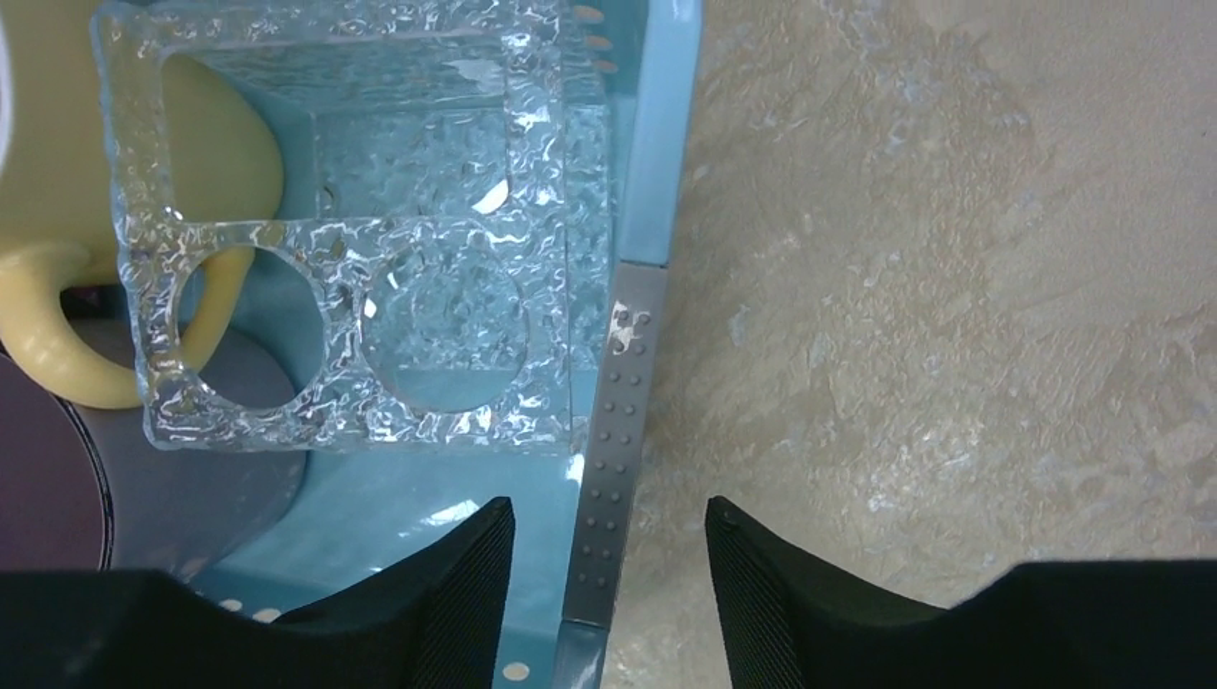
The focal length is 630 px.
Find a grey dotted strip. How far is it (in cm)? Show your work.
Pixel: (640, 280)
Edge pixels: (585, 621), (645, 266)
Size in pixels = √((645 - 585)² + (621 - 266)²) = 360 px
Actual size ≈ 7.7 cm
Depth = focal length × actual size / size in pixels = 630 × 7.7 / 360 = 13.5 cm
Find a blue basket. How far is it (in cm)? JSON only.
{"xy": [382, 501], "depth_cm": 22.9}
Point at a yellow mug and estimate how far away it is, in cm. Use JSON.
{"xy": [56, 226], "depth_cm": 13.2}
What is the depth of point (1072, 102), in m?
0.189
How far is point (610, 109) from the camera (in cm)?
20.3
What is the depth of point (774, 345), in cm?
20.7
